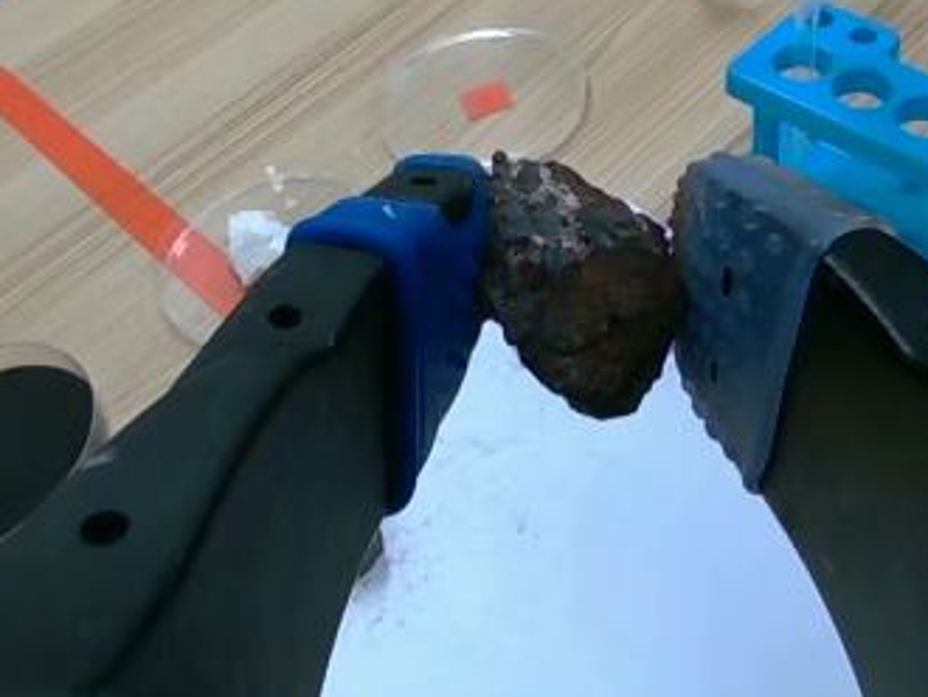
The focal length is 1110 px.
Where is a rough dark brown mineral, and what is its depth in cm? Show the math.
Location: (580, 288)
Endpoints: (486, 235), (668, 348)
Apparent size = √((668 - 486)² + (348 - 235)²) = 214 px
Actual size ≈ 2.6 cm
Depth = focal length · actual size / apparent size = 1110 · 2.6 / 214 = 13.5 cm
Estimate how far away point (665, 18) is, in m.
0.505
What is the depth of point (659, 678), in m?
0.304
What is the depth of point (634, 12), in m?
0.511
